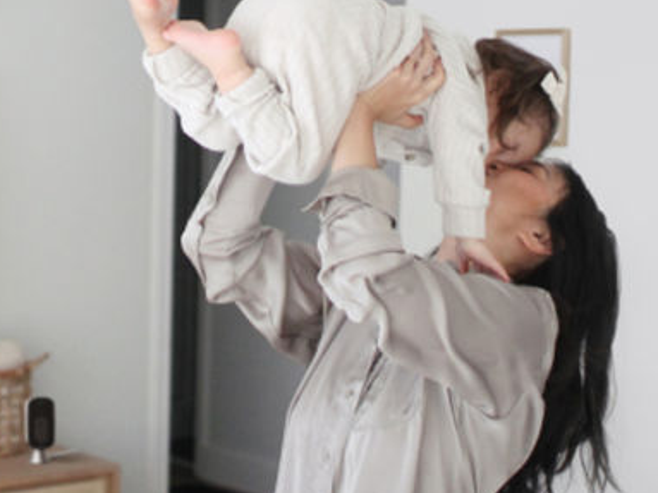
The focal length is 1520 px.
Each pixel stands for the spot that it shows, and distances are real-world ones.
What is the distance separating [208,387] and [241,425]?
0.27 meters

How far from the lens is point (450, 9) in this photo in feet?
13.4

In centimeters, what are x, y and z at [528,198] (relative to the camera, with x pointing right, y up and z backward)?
(27, 6, -209)

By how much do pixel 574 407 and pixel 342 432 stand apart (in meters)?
0.36

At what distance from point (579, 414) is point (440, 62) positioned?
0.54 meters

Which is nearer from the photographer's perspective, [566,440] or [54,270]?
[566,440]

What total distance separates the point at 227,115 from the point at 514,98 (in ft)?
1.51

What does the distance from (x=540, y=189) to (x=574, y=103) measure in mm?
1756

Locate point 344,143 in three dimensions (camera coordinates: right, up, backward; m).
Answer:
(0.02, 0.13, -1.91)

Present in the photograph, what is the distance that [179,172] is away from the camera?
6985 mm

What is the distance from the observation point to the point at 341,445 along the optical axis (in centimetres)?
200

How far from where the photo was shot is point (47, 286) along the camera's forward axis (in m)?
5.05

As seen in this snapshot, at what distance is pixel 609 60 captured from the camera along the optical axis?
3.72 meters

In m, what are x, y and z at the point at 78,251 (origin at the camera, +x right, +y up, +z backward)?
(-0.85, -0.02, -5.12)

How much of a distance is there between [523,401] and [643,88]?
181cm

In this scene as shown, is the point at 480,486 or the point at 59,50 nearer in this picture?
the point at 480,486

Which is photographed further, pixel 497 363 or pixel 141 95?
pixel 141 95

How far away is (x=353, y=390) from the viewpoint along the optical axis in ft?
6.61

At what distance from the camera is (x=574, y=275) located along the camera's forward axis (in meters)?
2.08

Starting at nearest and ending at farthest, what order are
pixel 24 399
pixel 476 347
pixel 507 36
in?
pixel 476 347
pixel 507 36
pixel 24 399

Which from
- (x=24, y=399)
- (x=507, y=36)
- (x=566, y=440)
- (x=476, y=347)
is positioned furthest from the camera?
(x=24, y=399)

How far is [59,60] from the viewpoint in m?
5.02

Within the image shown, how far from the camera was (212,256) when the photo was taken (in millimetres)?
2102
